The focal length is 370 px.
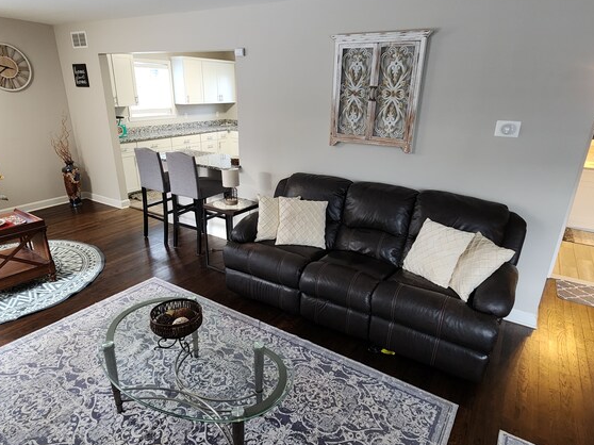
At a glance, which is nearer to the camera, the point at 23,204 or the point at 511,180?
the point at 511,180

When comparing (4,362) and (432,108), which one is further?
(432,108)

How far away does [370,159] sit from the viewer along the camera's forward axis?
3.28 metres

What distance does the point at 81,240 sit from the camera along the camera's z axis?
4263 mm

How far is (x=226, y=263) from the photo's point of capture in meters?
3.11

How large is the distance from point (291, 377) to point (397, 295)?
3.09 feet

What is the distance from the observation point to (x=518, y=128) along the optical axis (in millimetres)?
2624

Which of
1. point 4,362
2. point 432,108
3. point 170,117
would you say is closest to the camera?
point 4,362

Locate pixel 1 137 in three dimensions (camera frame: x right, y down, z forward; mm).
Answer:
(-3851, -1103, 4731)

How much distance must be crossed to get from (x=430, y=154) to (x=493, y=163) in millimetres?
462

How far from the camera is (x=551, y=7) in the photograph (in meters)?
2.35

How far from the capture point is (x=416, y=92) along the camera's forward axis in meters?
2.86

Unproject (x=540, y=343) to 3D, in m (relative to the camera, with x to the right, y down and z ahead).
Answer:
(1.80, 0.89, 2.72)

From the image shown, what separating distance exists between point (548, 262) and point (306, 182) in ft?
6.61

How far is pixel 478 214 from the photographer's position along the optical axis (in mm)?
2649

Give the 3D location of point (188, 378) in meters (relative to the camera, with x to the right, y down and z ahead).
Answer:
(-0.55, 0.79, 1.85)

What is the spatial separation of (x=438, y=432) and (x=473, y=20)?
8.74ft

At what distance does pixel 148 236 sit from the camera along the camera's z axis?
4398 mm

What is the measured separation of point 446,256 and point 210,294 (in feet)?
6.47

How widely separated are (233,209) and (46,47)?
3900mm

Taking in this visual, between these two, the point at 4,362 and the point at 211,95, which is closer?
the point at 4,362

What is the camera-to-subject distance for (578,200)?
15.5ft

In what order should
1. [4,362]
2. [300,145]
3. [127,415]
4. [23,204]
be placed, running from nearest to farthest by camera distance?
1. [127,415]
2. [4,362]
3. [300,145]
4. [23,204]
